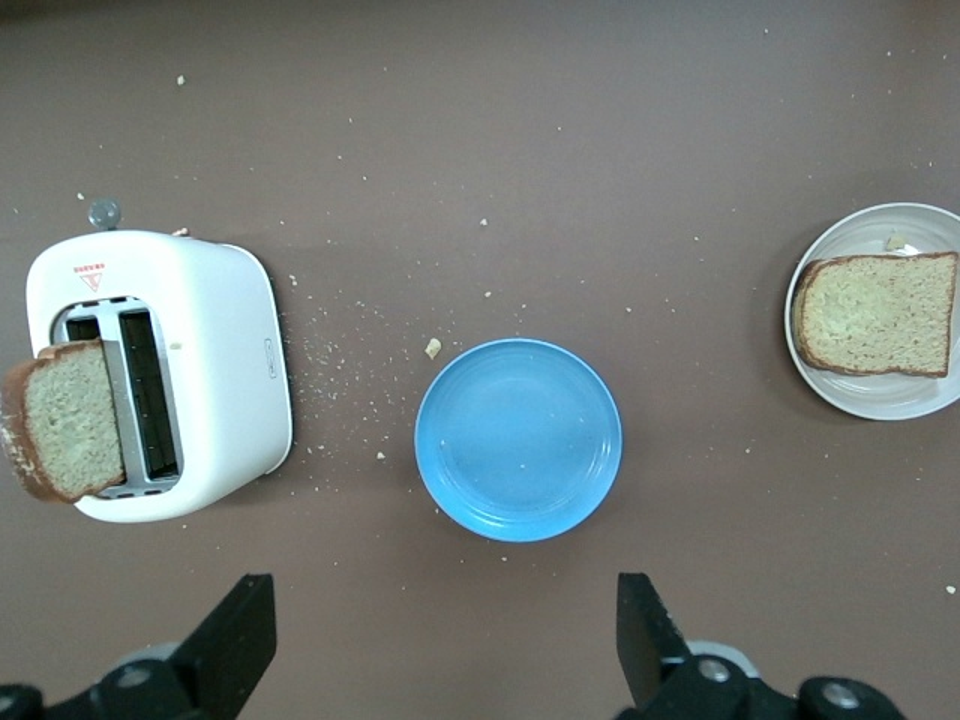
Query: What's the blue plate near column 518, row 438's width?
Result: Best guess: 19.6 cm.
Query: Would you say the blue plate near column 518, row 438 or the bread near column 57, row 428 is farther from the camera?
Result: The blue plate is farther.
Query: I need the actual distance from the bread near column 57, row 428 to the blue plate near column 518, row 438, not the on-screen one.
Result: Approximately 37.0 cm.
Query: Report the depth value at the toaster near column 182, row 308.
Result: 42.4 cm.
